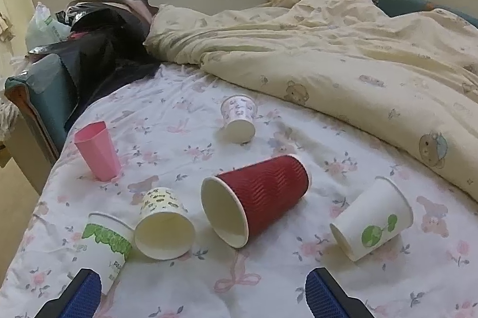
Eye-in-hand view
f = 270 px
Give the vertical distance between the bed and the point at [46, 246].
~18mm

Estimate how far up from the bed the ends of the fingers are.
~153mm

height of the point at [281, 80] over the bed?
~65mm

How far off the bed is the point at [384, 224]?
~52mm

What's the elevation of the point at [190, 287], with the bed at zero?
~0mm

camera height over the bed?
~266mm

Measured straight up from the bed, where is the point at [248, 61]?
~83mm

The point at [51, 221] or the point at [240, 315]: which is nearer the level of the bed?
the point at [240, 315]

